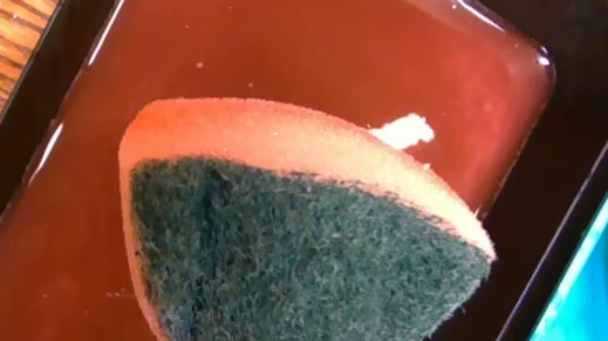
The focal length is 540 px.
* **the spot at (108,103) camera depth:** 20.3 centimeters.
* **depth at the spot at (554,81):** 24.4 centimeters.
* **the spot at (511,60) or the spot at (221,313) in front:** The spot at (221,313).
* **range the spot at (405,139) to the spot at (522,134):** 5.3 centimeters.
